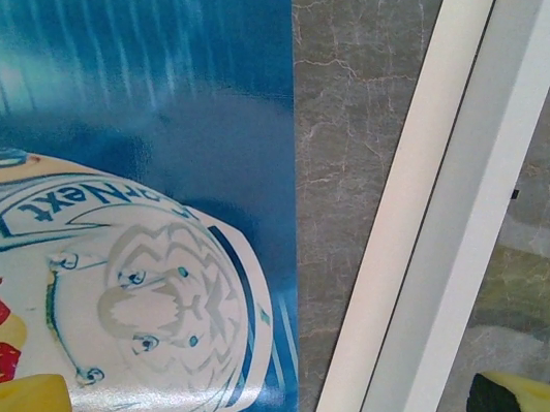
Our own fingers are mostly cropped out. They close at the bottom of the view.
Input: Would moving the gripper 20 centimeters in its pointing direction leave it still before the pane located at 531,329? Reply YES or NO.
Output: NO
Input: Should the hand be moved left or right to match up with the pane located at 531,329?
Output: right
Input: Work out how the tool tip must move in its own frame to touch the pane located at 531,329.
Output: right 15.0 centimeters, down 7.1 centimeters, forward 11.7 centimeters
